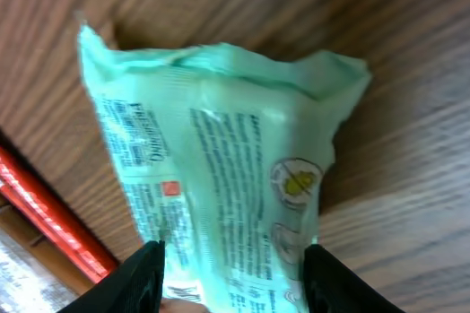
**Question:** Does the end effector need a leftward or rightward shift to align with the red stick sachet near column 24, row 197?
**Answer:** left

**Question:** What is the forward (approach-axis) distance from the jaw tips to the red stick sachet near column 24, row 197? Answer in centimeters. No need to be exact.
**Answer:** 6

